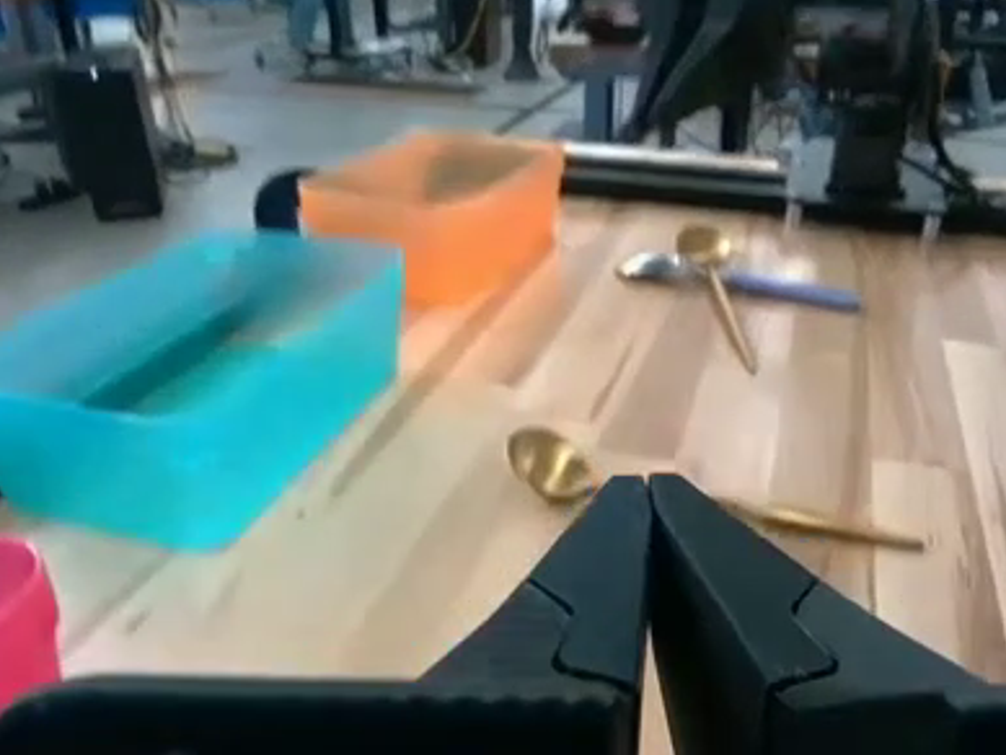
Q: Would the teal bin go between two walls 100 millimetres apart? Return a boolean.
A: false
Q: Depth comparison between the gold spoon seen at x=552, y=466 and the teal bin: which is farther?
A: the teal bin
